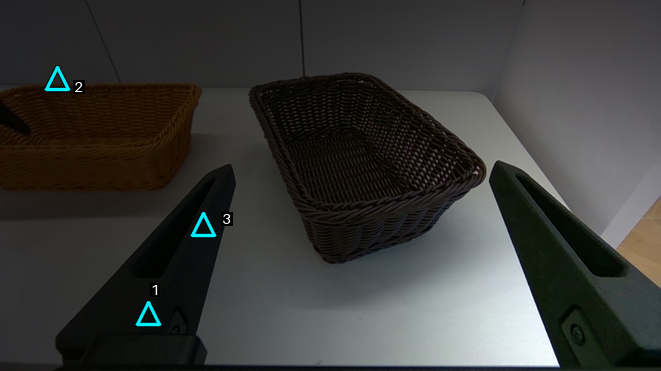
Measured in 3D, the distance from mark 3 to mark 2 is 84.7 centimetres.
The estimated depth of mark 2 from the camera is 69.9 centimetres.
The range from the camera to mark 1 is 6.7 centimetres.
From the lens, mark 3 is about 9.4 centimetres away.
